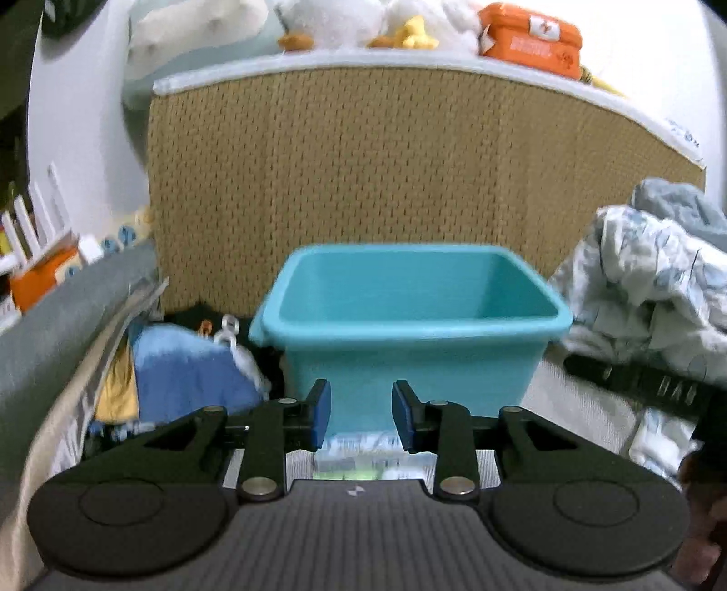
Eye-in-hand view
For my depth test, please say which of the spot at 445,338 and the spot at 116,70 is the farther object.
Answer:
the spot at 116,70
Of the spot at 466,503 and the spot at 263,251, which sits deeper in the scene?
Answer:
the spot at 263,251
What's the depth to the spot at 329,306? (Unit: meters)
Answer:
0.411 meters
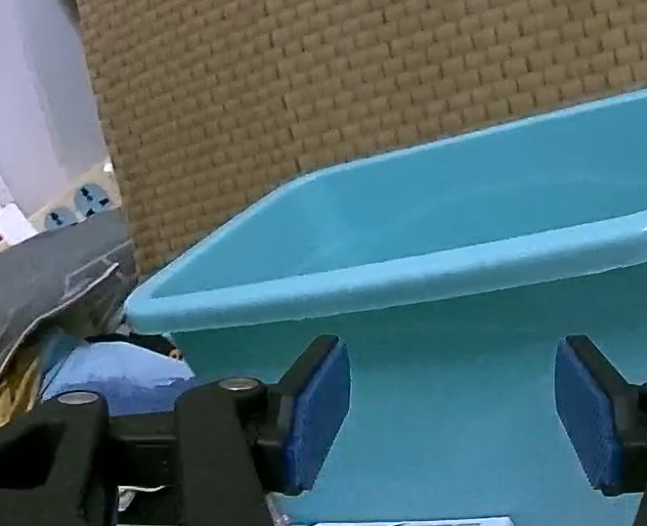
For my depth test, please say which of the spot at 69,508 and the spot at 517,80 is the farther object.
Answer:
the spot at 517,80
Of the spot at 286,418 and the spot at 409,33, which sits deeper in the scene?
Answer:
the spot at 409,33
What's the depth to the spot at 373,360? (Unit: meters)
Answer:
0.272 meters
